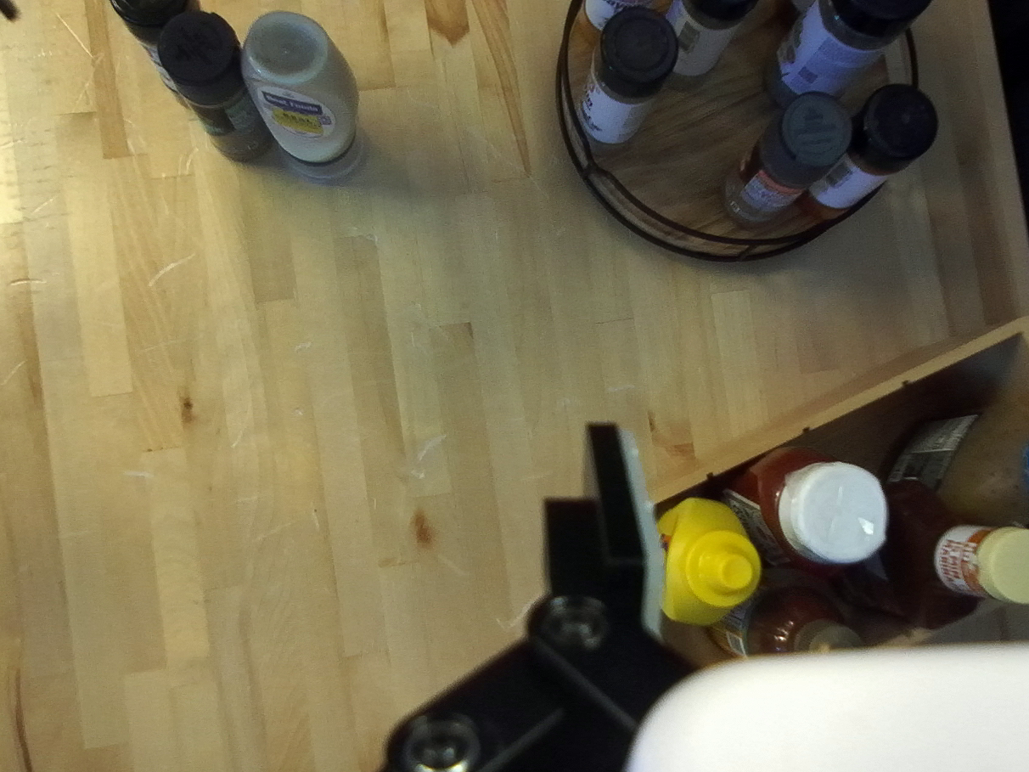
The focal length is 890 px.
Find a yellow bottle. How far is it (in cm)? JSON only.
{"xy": [711, 565], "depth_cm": 45.8}
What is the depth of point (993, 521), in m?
0.479
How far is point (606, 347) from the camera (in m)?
0.613
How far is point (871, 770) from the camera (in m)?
0.078
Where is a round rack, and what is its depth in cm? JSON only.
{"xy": [654, 177], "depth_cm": 59.7}
